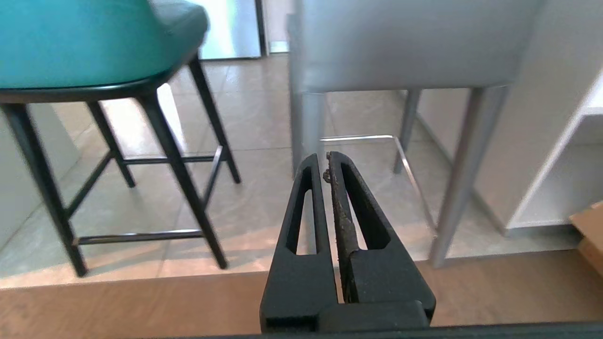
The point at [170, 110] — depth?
About 1.648 m from the camera.
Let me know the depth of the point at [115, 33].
Estimated at 0.465 m.
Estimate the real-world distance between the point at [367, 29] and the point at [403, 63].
Around 0.085 m, point to point.
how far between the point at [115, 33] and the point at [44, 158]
The distance is about 0.402 m.
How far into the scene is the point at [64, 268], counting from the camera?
The camera is 0.885 m from the point at [64, 268].
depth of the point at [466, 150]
Maybe 0.627 m.
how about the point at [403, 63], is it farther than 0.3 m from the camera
Yes.
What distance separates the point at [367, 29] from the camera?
Depth: 0.461 m.
